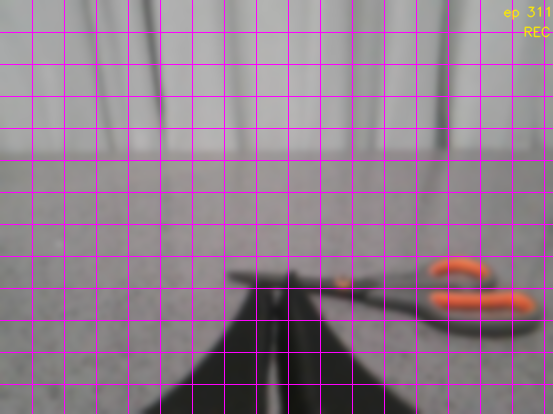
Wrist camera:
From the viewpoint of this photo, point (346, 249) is 13.6 inches away.
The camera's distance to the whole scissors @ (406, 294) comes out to 10.7 inches.
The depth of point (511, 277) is 12.4 inches.
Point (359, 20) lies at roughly 22.8 inches from the camera.
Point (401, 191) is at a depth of 18.5 inches.
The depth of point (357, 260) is 13.0 inches.
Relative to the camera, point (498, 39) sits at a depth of 22.9 inches.
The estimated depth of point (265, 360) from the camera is 3.0 inches.
